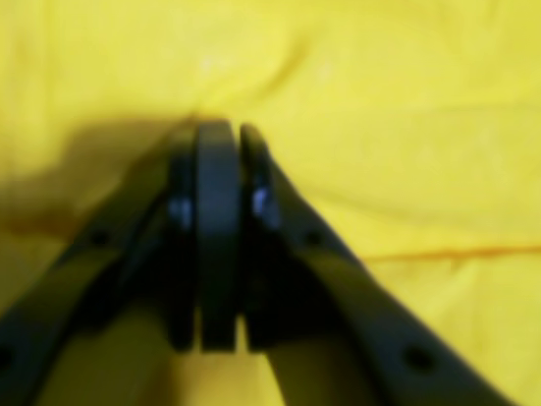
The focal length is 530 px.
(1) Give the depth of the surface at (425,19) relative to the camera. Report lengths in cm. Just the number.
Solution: 13.5
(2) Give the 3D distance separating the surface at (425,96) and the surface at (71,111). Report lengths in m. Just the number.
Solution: 0.088
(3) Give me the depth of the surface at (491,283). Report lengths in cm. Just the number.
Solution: 16.0
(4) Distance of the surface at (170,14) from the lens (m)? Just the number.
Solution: 0.118
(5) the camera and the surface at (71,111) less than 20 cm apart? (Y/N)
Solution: Y.
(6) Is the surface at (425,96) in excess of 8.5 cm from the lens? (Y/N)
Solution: Y.
